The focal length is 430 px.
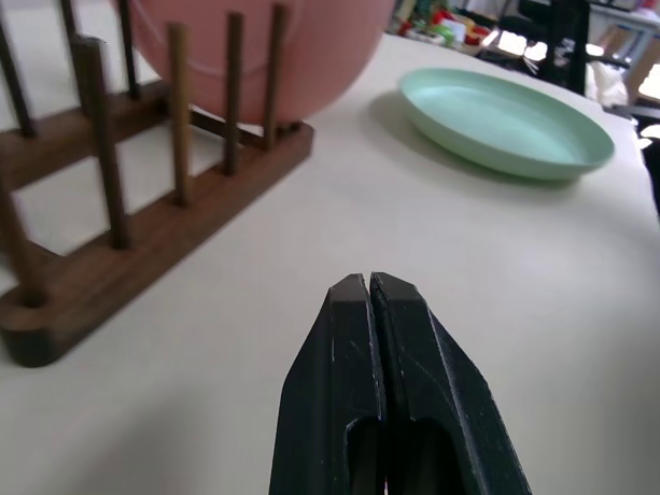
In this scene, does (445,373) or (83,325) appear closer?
(445,373)

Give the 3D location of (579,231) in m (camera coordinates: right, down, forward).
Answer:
(0.169, -0.011, 0.286)

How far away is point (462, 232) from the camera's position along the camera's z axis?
256 mm

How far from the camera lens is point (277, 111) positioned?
0.828 feet

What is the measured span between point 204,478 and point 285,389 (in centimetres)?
8.2

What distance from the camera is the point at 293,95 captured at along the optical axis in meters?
0.242

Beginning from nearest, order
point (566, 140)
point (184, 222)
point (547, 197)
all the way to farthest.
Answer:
point (184, 222) → point (547, 197) → point (566, 140)

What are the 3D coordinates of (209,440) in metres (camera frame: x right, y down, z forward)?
(-0.039, 0.063, 0.136)

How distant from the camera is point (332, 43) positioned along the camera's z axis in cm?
22.1

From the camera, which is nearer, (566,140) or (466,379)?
(466,379)

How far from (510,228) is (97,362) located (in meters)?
0.237

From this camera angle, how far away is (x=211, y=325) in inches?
6.78

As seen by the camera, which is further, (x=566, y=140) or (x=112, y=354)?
(x=566, y=140)

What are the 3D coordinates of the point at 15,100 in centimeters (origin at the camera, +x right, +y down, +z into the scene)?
(-15.6, -7.3, 20.9)

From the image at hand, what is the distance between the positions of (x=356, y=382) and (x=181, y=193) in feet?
0.508

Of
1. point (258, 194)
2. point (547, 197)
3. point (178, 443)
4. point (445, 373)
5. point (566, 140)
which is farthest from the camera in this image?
point (566, 140)

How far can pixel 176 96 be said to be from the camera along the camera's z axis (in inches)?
6.55

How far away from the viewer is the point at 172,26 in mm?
151

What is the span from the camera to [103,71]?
132 millimetres

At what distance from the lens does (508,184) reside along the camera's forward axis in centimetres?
31.8

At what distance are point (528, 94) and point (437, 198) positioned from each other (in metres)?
0.249

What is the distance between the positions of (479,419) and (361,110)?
0.340 m

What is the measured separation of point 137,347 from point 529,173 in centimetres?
28.8
